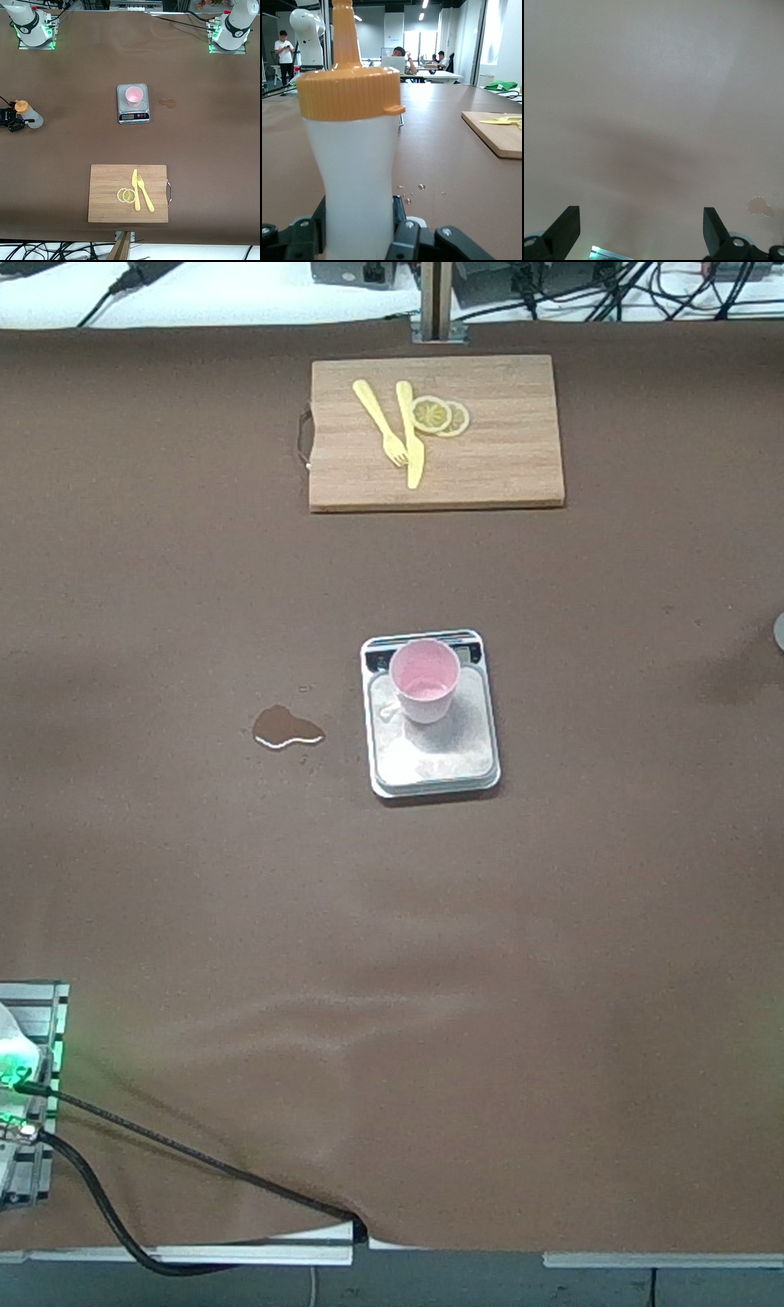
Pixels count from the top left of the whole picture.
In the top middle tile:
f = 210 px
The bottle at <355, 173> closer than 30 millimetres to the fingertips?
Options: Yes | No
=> No
